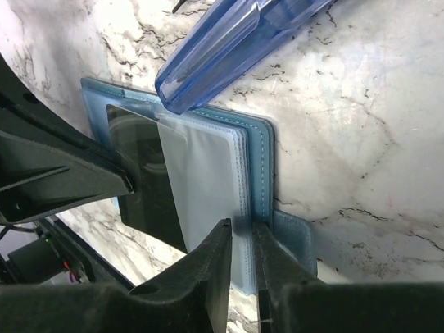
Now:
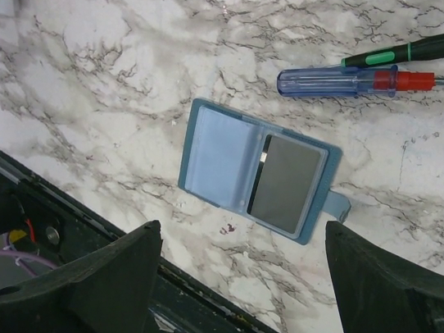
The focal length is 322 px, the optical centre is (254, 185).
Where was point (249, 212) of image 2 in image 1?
hidden
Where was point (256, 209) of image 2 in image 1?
hidden
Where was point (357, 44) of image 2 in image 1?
out of view
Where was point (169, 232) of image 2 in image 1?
hidden
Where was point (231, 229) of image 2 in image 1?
hidden
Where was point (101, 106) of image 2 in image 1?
hidden
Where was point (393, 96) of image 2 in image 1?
out of view
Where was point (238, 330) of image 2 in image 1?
out of view
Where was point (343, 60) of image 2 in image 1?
out of view
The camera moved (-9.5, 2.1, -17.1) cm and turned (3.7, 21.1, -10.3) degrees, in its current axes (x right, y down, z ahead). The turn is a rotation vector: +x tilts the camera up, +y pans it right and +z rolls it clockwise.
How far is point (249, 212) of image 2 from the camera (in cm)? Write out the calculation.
Same point in image 1: hidden, so can't triangulate
Depth by eye ≈ 33.0 cm
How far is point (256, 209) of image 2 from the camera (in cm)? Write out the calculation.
Same point in image 1: hidden, so can't triangulate
Depth by eye ≈ 32.6 cm
